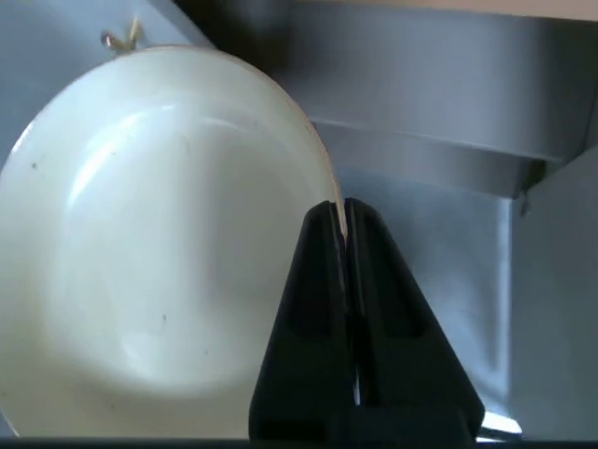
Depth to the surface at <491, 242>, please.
Approximately 86.4 cm.
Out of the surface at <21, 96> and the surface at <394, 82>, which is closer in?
The closer one is the surface at <394, 82>.
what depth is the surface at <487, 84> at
Roughly 47.4 cm.
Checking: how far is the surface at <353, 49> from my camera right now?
That's 53.3 cm.
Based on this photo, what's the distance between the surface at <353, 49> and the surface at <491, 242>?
Just about 54.4 cm.
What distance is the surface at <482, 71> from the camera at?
Roughly 47.8 cm.
